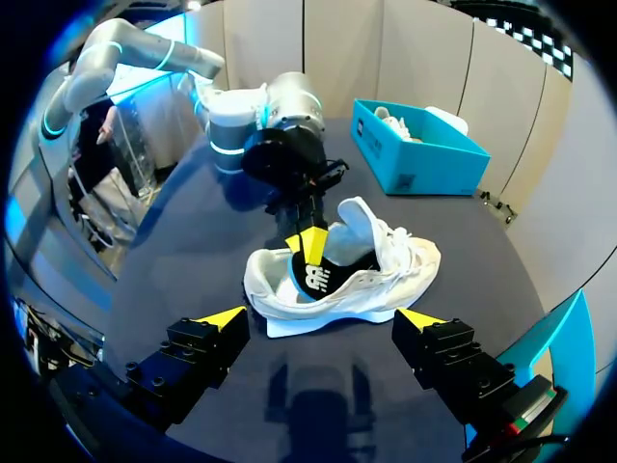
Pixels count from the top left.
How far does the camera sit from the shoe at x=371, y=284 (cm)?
Roughly 20.2 centimetres.
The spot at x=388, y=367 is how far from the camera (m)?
Approximately 0.224 metres.
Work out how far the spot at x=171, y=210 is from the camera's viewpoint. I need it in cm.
Its depth is about 41.4 centimetres.
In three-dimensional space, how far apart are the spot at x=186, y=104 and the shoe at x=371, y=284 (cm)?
About 222.6 centimetres, straight-line.
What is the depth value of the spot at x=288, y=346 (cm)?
Depth: 24.5 centimetres.
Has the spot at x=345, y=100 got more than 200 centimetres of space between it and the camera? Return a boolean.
False
